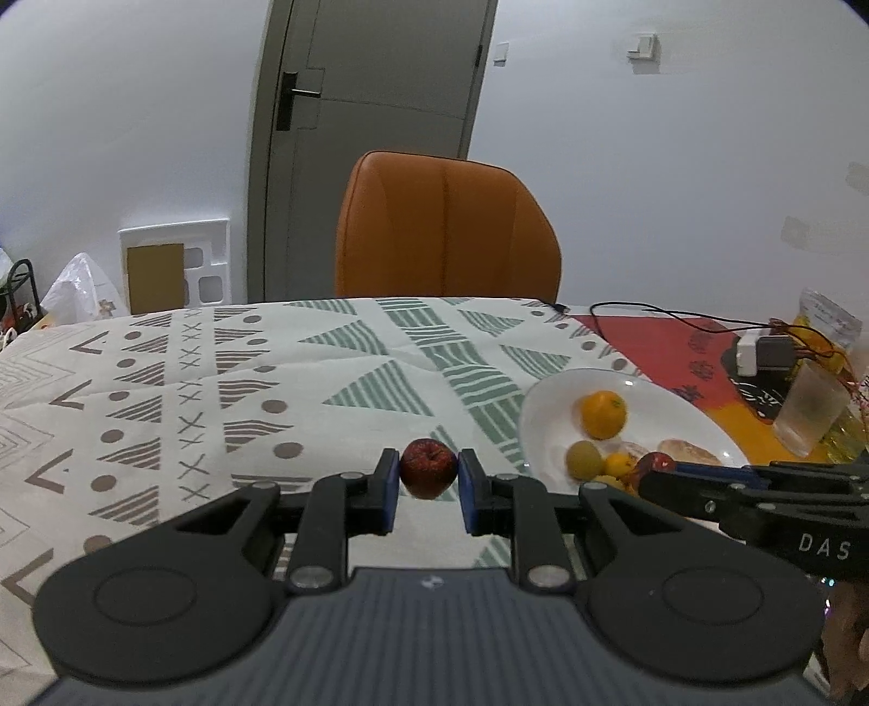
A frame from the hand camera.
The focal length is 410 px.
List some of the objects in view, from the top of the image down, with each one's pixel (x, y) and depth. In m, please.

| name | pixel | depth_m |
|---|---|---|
| white light switch | [500, 54] | 1.273 |
| gray door | [359, 77] | 1.247 |
| brown leather chair | [409, 225] | 0.672 |
| white power adapter | [757, 350] | 0.468 |
| orange fruit | [602, 414] | 0.287 |
| white plate | [547, 429] | 0.279 |
| green-yellow fruit | [584, 461] | 0.249 |
| orange fruit | [619, 465] | 0.244 |

